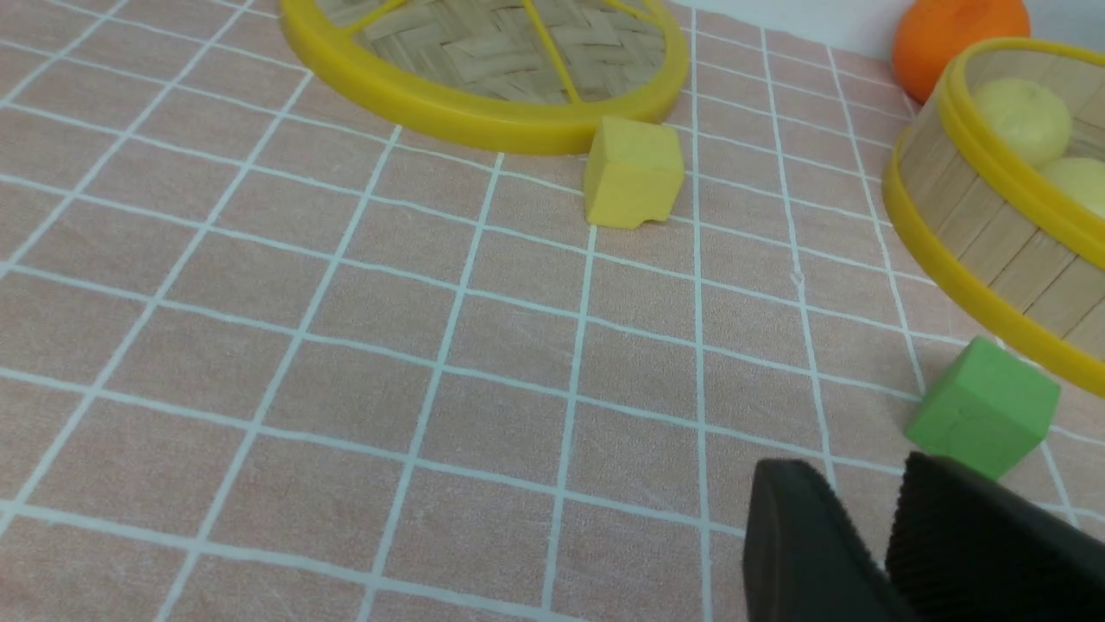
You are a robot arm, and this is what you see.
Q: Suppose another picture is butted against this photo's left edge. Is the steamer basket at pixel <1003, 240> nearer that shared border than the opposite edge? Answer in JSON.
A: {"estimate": "no"}
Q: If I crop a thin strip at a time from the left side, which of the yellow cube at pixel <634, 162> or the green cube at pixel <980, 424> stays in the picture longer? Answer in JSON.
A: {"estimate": "the green cube"}
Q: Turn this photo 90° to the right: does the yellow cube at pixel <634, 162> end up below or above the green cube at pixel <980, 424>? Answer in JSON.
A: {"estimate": "above"}
